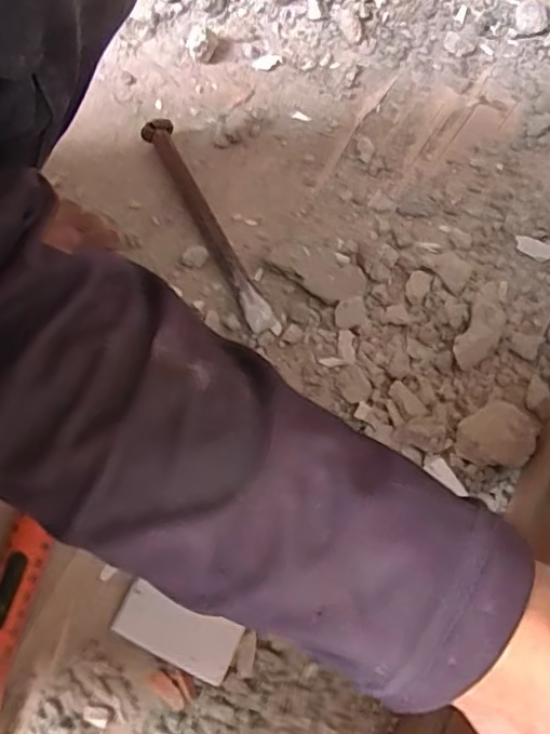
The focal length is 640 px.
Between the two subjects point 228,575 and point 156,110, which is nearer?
point 228,575

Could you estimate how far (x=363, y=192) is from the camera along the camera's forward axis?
53.5 centimetres

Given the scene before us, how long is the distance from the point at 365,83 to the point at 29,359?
1.491ft

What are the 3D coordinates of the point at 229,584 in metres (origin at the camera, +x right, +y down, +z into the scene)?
(-0.013, 0.066, 0.216)

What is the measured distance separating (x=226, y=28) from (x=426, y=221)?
10.79 inches

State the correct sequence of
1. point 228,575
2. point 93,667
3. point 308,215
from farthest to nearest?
point 308,215
point 93,667
point 228,575

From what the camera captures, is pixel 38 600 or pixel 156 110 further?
pixel 156 110

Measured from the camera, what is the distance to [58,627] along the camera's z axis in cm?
49.2

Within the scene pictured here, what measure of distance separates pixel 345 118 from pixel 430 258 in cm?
15.9

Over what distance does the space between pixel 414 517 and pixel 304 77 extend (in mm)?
495

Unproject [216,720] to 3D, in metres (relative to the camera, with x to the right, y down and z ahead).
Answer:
(-0.034, 0.230, 0.472)

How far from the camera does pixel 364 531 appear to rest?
19.2cm

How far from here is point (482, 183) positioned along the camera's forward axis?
527 millimetres

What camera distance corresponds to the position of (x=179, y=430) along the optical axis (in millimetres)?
215

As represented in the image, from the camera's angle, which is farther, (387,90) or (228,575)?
(387,90)

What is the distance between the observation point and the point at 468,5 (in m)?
0.557

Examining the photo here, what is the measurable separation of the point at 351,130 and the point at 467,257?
0.158 m

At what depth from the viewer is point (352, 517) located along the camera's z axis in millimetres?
194

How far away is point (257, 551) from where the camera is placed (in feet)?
0.683

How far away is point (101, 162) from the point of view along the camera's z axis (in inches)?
22.56

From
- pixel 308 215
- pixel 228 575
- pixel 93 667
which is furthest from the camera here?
pixel 308 215

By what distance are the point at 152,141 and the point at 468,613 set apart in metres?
0.480

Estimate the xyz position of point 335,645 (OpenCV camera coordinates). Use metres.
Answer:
(0.020, 0.082, 0.207)
